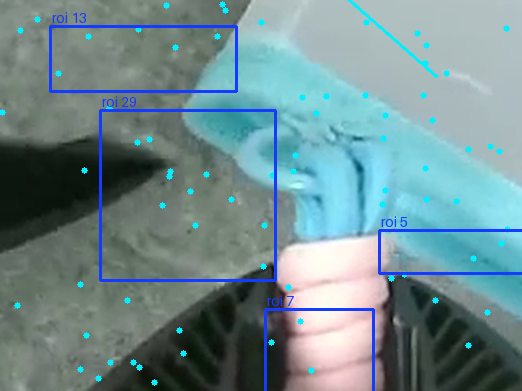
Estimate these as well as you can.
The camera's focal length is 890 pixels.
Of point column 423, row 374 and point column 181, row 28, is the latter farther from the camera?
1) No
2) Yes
2)
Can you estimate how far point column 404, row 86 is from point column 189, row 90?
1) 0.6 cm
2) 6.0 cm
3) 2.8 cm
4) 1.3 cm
2)
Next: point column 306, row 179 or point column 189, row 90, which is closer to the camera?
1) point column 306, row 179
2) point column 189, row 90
1)
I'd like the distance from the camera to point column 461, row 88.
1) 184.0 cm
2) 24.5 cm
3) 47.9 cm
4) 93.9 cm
2)
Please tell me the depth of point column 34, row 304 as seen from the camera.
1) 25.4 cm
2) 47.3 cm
1)
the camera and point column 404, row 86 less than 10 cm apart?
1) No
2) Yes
1)
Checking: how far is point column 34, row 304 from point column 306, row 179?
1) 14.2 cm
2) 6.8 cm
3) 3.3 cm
1)
